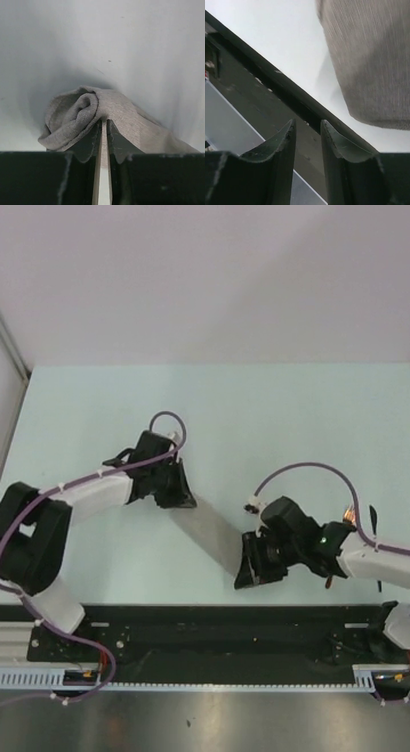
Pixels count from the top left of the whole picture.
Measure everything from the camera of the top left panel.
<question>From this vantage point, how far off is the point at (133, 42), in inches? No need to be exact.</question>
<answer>7in, roughly.</answer>
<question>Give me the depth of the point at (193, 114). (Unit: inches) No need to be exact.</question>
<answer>It's about 11in away.</answer>
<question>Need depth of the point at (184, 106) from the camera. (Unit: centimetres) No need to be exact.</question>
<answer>About 27cm.</answer>
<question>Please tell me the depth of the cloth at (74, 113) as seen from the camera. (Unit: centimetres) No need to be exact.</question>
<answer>Its depth is about 14cm.</answer>
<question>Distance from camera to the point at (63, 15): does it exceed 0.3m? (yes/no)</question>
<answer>No</answer>
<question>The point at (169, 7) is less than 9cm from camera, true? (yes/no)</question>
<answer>No</answer>
